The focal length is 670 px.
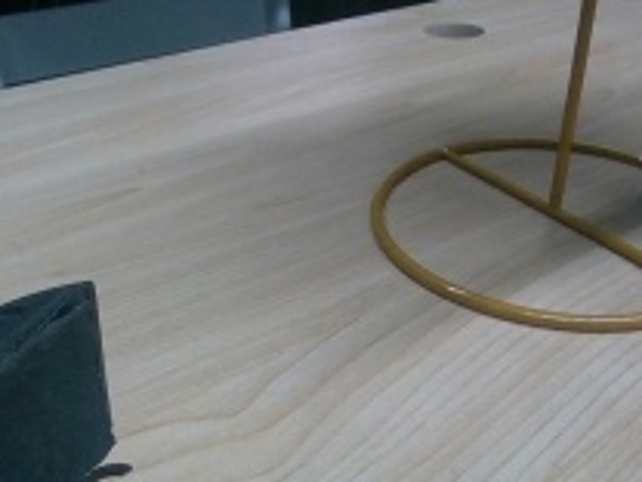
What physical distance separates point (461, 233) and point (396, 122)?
13.2cm

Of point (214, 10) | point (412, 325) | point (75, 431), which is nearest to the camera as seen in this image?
point (75, 431)

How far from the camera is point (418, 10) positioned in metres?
0.620

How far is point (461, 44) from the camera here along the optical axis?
0.527 meters

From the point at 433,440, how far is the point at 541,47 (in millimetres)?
406

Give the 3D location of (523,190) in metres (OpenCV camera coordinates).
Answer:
(0.094, -0.023, 0.308)

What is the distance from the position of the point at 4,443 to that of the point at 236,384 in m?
0.144

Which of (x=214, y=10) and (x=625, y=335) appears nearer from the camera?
(x=625, y=335)

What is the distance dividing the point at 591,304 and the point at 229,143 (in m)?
0.216

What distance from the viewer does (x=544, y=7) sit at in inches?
24.47

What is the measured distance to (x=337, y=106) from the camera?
42.0cm

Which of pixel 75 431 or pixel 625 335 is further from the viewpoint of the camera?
pixel 625 335

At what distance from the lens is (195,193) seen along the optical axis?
0.326 metres

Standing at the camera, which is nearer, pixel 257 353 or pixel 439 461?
pixel 439 461

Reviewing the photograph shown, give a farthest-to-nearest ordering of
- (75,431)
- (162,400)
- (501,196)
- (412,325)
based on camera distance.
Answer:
1. (501,196)
2. (412,325)
3. (162,400)
4. (75,431)

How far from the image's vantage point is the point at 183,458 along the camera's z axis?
0.187 m

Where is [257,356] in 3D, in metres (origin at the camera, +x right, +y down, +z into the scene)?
(-0.021, 0.039, 0.223)

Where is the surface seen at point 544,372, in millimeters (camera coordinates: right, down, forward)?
(72, 42, 209)

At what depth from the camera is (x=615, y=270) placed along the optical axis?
25.5 centimetres

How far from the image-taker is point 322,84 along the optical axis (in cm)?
45.4

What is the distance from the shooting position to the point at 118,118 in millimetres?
414

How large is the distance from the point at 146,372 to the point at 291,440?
5.8 cm

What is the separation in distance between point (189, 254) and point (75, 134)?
0.161 metres
